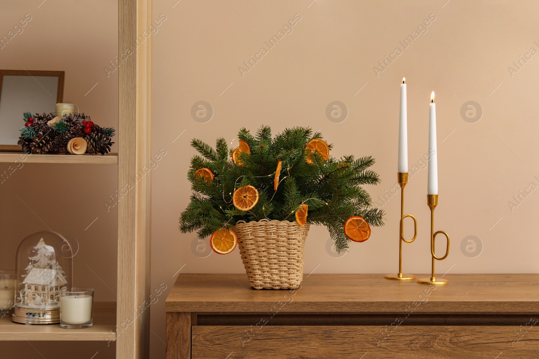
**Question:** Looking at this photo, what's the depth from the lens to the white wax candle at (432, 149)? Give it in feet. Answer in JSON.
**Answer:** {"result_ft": 4.8}

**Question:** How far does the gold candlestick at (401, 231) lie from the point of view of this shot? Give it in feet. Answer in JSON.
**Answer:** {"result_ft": 5.0}

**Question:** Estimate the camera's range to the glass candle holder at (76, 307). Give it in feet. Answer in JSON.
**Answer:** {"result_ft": 4.2}

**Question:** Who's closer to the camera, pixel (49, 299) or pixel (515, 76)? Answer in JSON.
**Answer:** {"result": "pixel (49, 299)"}

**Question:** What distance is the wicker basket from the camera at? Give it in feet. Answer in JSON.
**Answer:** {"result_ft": 4.4}

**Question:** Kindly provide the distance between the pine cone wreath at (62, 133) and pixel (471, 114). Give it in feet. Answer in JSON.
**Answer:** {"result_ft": 3.7}

